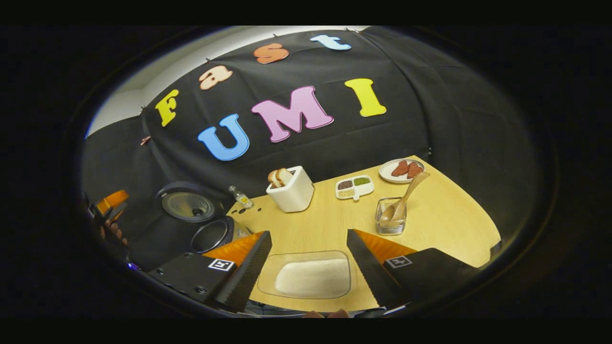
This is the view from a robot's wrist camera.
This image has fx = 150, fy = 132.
the point at <337, 268>–the point at <240, 169> distance (m): 0.85
Euclidean the point at <389, 247>–the point at <398, 156> (m): 0.85
the point at <389, 247> z distance from camera (m): 0.09
